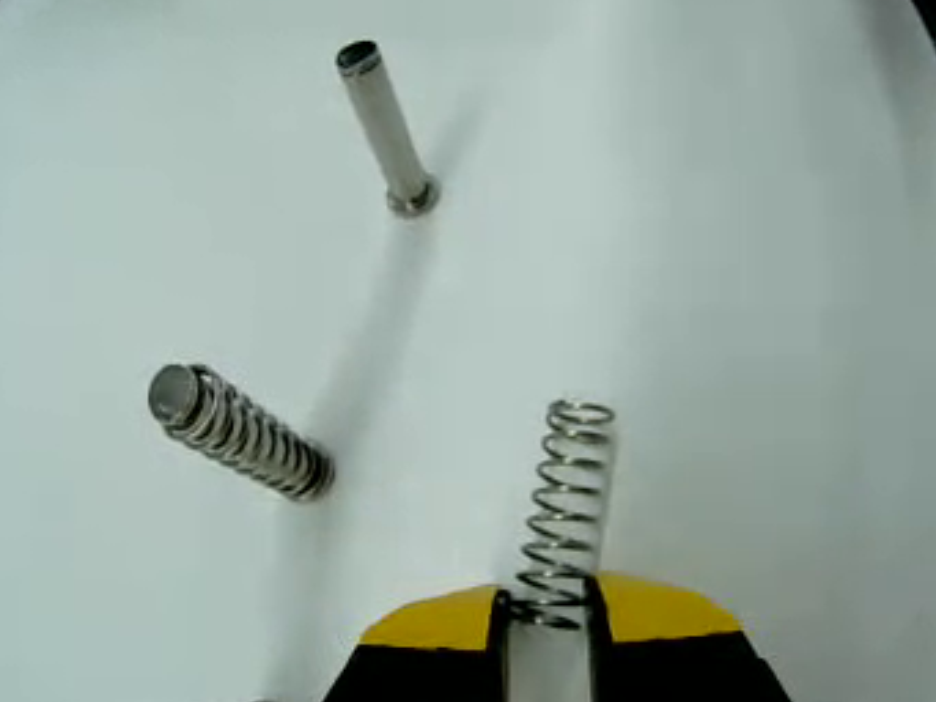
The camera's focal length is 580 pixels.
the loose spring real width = 0.018 m.
